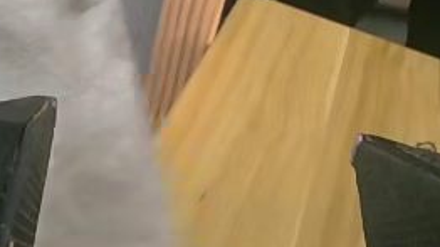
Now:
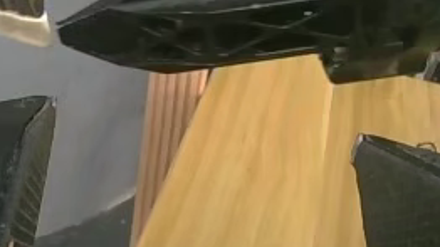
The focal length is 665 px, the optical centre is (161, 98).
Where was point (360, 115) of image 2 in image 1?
[369, 80]
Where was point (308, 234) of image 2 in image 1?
[303, 187]
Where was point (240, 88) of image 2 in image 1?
[251, 41]
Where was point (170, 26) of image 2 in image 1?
moved
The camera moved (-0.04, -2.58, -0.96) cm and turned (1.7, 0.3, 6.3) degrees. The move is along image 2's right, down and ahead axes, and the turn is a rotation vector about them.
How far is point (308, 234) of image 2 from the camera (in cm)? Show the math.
Match in image 1: (303, 187)
Lens distortion: small
Without the rotation = (303, 187) rotated by (-1.7, -0.3, -6.3) degrees = (310, 191)
Disparity in y = 191 - 234 = -43 px
Pixels from centre = 191 - 98 = 93 px
Depth = (focal length * move down - pixels from centre * move ahead) / disparity = (665 * (-2.58) - 93 * (-0.96)) / (-43) = (-1715.7 - (-89.28)) / (-43) = -1626.42 / (-43) = 37.8 cm
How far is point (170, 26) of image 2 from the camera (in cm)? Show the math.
Match in image 1: it moved, so can't triangulate
Depth: about 14.5 cm
